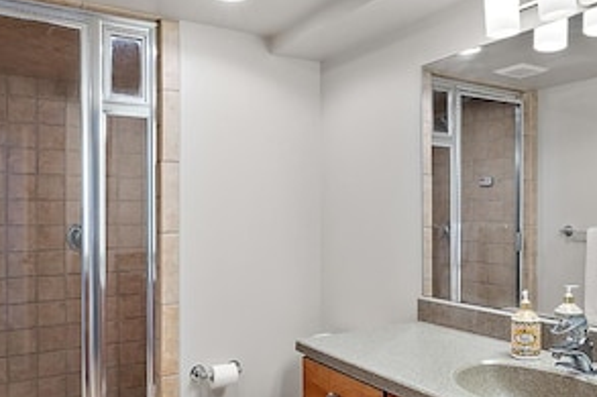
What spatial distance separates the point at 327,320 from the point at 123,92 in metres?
1.47

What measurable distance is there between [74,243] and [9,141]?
517 millimetres

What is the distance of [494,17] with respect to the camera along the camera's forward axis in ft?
5.89

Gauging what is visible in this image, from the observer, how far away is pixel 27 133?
2.64 m

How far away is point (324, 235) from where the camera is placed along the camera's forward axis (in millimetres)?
2990

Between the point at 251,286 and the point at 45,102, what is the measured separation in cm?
122

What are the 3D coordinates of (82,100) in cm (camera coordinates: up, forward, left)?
(42, 261, 91)

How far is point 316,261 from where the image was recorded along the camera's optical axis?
3015 millimetres

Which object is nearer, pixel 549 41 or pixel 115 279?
pixel 549 41

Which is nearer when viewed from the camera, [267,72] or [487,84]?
[487,84]

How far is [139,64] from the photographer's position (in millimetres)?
2712

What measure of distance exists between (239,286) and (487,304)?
1.24 meters

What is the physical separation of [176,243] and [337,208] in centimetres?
79

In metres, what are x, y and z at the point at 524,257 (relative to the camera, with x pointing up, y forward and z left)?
(-0.21, 1.93, -0.80)

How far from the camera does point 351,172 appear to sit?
2761mm

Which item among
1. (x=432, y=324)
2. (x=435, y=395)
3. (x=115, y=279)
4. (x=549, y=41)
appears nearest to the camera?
(x=435, y=395)

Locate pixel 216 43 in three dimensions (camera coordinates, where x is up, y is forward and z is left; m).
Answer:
(0.73, 2.80, 0.37)

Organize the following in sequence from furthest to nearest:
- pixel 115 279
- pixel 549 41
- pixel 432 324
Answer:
pixel 115 279, pixel 432 324, pixel 549 41

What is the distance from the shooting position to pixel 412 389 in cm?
142

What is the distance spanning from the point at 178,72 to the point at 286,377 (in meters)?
1.57

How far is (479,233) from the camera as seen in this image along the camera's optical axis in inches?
83.8

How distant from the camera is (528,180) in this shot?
195 cm
